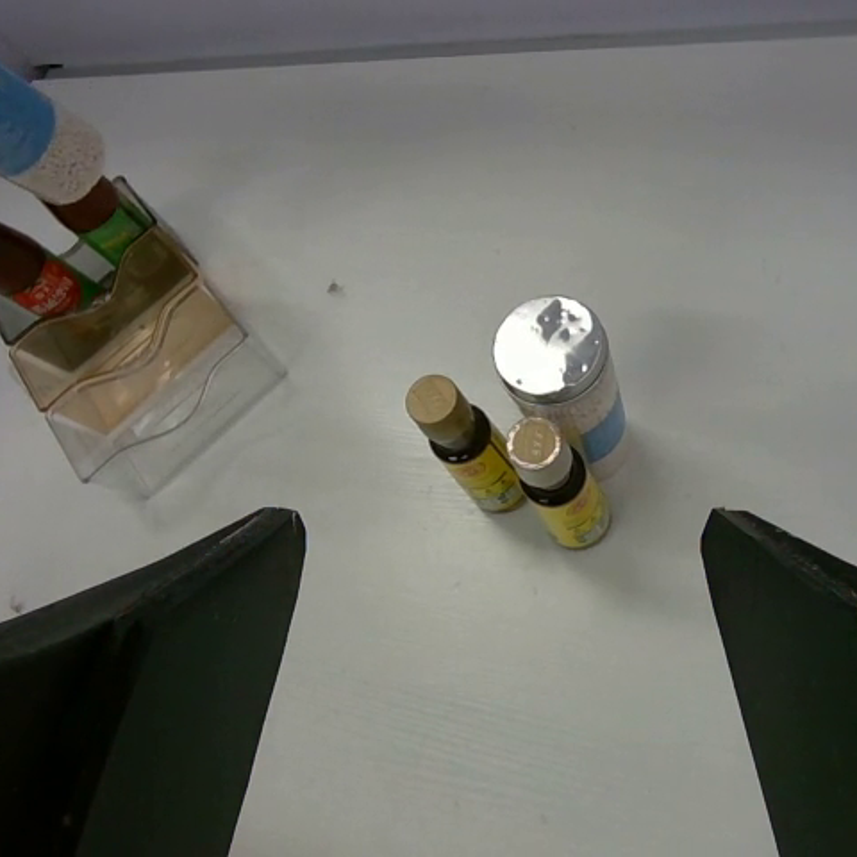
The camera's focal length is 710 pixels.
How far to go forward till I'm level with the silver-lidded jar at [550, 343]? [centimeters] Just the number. 17.9
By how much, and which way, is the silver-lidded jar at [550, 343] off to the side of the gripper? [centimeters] right: 2.4
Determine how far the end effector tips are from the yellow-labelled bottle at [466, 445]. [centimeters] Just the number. 23.2
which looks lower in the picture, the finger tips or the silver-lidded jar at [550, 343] the finger tips
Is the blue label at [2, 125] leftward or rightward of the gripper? left
